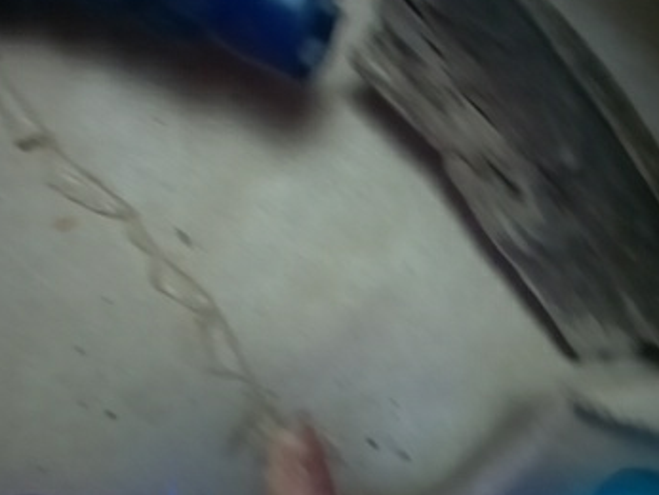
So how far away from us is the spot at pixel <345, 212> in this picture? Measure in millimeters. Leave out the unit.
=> 91
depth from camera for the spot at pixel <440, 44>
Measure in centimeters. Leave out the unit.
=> 8.0
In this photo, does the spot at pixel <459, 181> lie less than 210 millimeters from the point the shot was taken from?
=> Yes
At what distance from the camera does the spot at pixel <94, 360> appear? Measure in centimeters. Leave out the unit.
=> 8.5
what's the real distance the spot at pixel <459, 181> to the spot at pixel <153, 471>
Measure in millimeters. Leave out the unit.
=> 58
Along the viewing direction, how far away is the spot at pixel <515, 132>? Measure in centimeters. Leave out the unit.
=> 8.0
